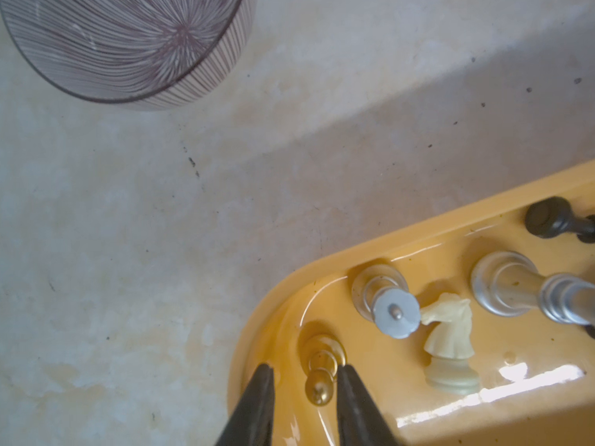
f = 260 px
Calculate the gripper-frame translation, excluding approach, that aligns the gripper with the ribbed bowl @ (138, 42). Tell me briefly.

Approximately 88 millimetres left and 106 millimetres up.

